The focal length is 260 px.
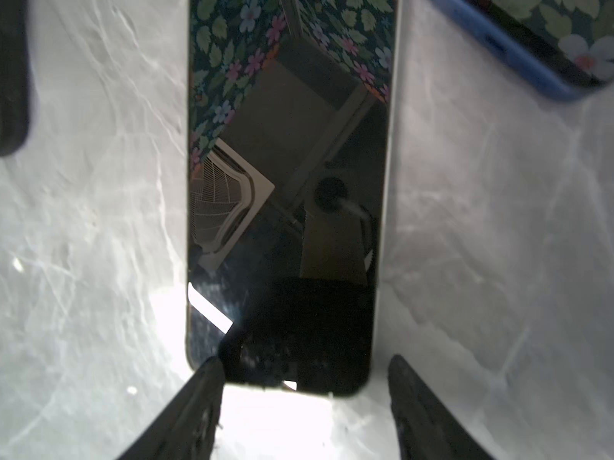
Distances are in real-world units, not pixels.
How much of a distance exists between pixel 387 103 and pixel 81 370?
0.161 meters

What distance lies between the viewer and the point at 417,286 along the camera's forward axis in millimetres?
100

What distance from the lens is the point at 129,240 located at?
0.103 metres

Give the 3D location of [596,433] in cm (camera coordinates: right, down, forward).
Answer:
(11.1, 7.3, 10.2)

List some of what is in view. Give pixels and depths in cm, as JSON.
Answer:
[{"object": "blue-rimmed phone", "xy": [515, 52], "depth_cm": 8.4}, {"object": "dark phone", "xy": [284, 191], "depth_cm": 9.5}]

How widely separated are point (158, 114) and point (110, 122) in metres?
0.020

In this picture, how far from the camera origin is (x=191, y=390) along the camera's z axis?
0.074 meters

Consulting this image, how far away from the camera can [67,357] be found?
0.359 feet

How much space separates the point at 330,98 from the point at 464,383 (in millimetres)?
114

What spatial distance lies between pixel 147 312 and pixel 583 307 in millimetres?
169

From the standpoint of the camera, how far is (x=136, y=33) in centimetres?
9.5

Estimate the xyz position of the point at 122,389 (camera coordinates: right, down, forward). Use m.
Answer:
(-0.079, 0.064, 0.110)

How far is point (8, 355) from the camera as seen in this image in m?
0.111

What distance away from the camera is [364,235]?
9.7cm

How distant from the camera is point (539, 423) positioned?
103mm
